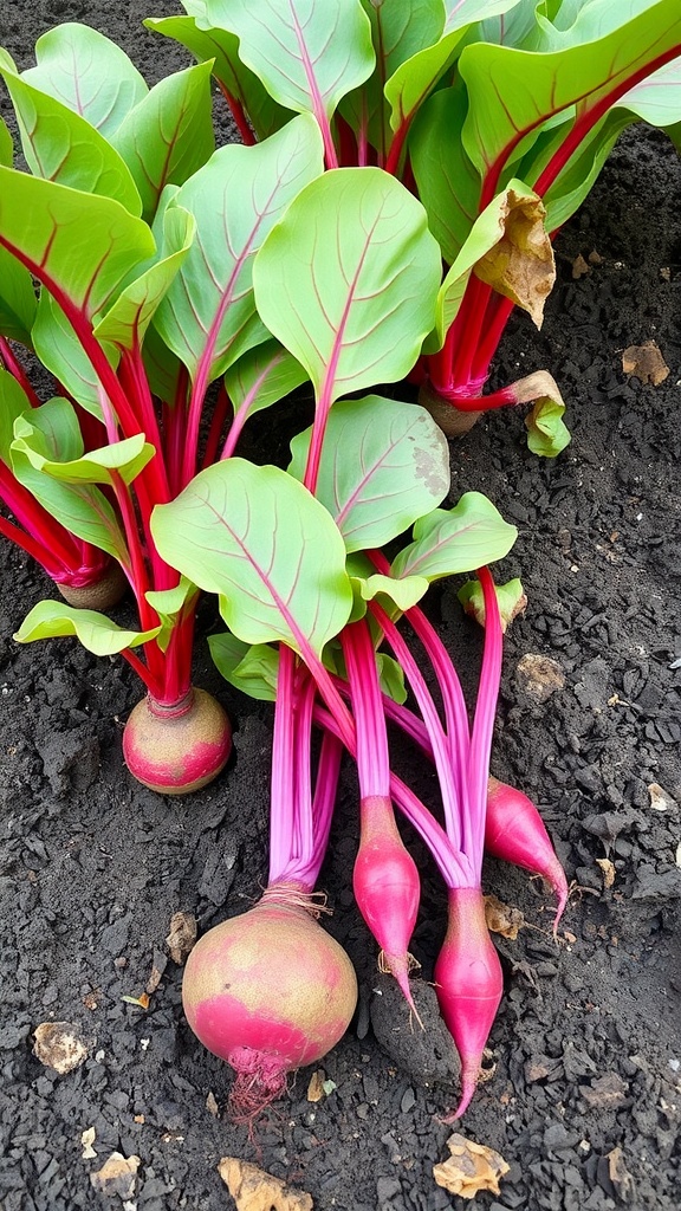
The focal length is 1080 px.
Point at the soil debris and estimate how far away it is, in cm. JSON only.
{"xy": [471, 1167], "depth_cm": 51.7}
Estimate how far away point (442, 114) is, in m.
0.67
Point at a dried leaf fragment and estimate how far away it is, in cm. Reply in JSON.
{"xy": [521, 256], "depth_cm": 60.6}
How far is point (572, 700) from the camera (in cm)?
66.4
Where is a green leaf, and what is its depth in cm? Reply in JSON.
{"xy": [232, 244], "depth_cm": 61.9}
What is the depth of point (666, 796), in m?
0.62
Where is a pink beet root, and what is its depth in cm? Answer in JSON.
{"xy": [467, 985], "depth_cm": 53.3}
